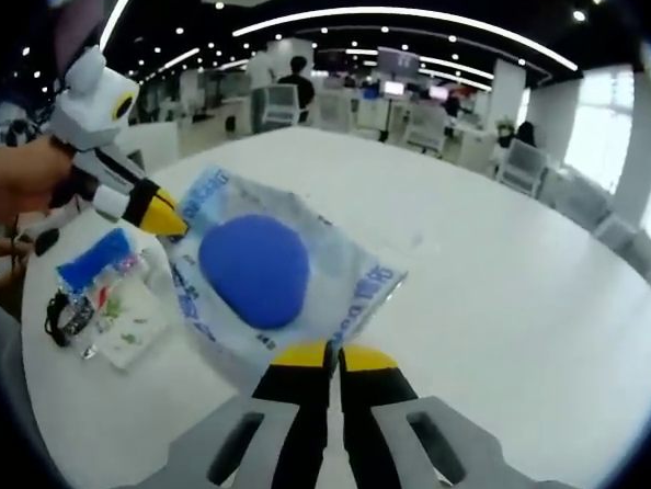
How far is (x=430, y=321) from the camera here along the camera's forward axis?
21.8 centimetres

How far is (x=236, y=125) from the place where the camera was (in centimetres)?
406.1

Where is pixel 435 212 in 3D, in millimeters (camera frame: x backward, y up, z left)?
(-408, 62, -211)

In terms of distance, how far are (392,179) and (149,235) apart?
520 mm

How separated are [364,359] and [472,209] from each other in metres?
0.479

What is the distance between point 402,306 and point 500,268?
7.82 inches

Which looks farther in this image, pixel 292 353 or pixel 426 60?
pixel 426 60

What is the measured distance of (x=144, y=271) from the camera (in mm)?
229

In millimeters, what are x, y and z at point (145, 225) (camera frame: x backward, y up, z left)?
(-154, 16, 154)

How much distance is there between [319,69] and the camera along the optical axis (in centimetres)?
278.7

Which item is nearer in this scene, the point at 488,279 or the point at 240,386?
the point at 240,386

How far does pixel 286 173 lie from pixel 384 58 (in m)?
2.974

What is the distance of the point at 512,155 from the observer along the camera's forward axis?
5.259ft

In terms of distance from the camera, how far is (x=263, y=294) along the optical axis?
0.502 feet

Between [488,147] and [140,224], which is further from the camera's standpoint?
[488,147]

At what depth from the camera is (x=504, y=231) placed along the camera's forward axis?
375mm

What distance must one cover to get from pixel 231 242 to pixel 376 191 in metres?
0.350

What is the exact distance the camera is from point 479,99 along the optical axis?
3.586 meters

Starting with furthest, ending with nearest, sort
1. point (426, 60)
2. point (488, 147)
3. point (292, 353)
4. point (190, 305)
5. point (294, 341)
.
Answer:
point (426, 60) → point (488, 147) → point (190, 305) → point (294, 341) → point (292, 353)

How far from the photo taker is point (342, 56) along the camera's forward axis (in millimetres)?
2535

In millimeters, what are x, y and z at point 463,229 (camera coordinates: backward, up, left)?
(-367, 26, -248)

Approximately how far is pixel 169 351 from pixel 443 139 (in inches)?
120.84

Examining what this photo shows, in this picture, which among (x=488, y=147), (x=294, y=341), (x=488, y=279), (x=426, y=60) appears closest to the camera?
(x=294, y=341)
